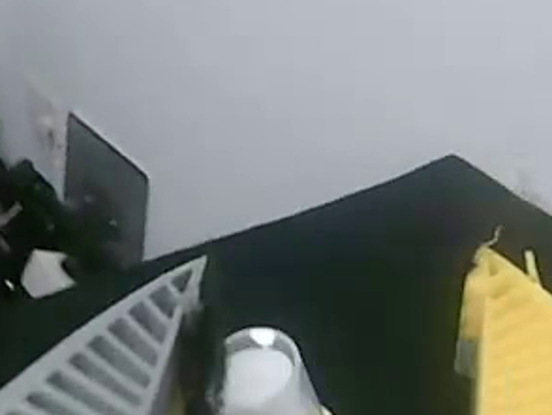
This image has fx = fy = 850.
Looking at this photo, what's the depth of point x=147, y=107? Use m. 1.427 m
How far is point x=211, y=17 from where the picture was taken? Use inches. 48.5 in
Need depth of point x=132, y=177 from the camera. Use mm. 1507 mm
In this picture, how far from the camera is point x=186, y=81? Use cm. 132.0 cm
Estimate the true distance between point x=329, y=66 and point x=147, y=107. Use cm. 45.4 cm
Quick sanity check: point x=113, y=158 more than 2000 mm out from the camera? No
